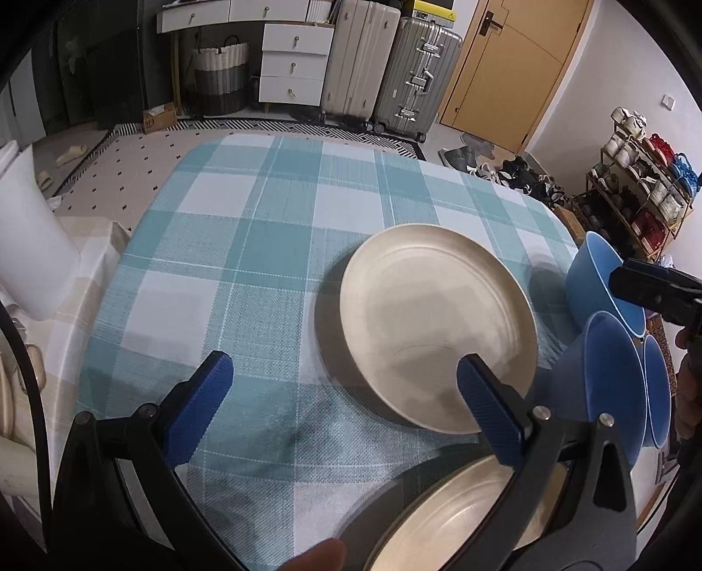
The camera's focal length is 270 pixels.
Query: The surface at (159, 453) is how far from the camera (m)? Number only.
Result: 0.044
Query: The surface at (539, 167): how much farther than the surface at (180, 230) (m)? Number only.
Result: 1.484
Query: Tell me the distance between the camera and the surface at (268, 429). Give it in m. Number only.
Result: 0.151
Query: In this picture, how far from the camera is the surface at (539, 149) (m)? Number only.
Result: 1.695
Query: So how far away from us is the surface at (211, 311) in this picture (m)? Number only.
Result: 0.189
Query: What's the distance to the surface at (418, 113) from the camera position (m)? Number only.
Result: 1.243
